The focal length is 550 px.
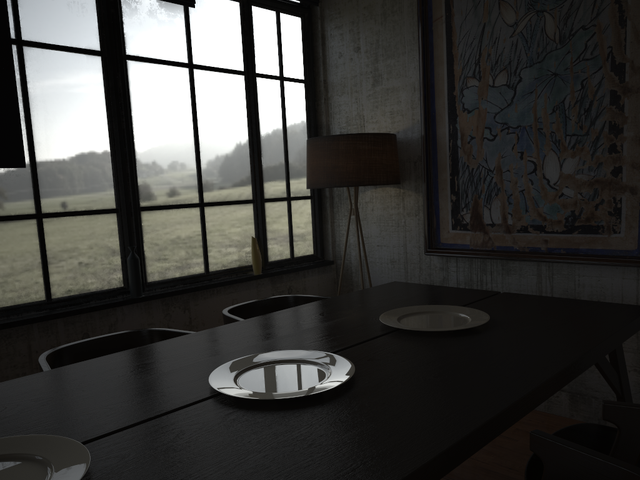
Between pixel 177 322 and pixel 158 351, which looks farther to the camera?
pixel 177 322

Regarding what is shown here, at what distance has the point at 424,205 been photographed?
14.2ft

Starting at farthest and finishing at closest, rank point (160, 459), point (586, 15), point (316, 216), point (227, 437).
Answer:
point (316, 216) → point (586, 15) → point (227, 437) → point (160, 459)

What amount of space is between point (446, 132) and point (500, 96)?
478 mm

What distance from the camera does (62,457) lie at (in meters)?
1.44

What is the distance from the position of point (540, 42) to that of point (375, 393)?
287cm

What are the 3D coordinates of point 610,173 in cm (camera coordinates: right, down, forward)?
(179, -52, 342)

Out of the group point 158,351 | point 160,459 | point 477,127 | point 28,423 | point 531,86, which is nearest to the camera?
point 160,459

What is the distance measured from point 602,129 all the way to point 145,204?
10.0 feet

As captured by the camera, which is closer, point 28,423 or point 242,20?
point 28,423

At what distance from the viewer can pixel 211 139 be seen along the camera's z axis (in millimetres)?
4310

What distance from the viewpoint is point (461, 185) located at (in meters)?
4.14

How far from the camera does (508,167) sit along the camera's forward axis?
3.87 m

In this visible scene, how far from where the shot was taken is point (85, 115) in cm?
361

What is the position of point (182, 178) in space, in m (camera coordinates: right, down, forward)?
(-1.03, -0.59, 4.14)

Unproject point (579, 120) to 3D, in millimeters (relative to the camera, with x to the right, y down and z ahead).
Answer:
(1644, -871, 3506)

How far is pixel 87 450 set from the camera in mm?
1452

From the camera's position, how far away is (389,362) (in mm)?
2118

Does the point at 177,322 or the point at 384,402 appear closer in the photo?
the point at 384,402

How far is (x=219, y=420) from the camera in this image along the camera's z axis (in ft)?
5.45

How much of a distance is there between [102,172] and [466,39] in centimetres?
271

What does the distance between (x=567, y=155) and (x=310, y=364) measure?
95.7 inches

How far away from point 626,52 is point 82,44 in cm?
336
